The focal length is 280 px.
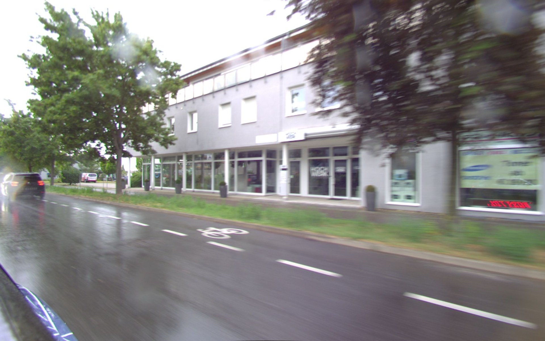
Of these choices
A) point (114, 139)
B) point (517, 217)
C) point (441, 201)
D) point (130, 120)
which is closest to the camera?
point (517, 217)

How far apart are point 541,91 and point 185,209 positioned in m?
10.3

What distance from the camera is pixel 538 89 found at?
4292 millimetres

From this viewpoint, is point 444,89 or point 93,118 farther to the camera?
point 93,118

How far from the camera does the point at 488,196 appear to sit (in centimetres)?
979

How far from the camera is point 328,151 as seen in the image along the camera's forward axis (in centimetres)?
1889

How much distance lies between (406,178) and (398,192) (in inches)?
26.0

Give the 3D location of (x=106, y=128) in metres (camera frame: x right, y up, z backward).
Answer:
(-9.13, 2.27, -16.03)

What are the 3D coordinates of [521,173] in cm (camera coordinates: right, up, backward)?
(819, -13, -916)

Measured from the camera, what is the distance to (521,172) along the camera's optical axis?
914cm

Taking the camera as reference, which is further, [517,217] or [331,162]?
[331,162]

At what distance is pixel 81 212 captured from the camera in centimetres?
1191

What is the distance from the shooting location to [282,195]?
15.3 m

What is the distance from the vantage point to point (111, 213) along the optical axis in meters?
11.3

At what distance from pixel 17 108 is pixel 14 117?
2.87ft

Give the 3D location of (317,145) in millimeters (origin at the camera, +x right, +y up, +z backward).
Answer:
(2783, 1295, -15909)

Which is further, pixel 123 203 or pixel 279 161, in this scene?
pixel 279 161

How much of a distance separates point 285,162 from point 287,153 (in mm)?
1207

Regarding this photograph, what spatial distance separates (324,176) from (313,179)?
2.84 ft

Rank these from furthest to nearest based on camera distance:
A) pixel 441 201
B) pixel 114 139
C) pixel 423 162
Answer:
pixel 114 139
pixel 423 162
pixel 441 201

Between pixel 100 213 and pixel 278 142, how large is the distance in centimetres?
899

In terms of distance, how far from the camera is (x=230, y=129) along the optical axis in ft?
59.6

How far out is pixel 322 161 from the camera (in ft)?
60.0
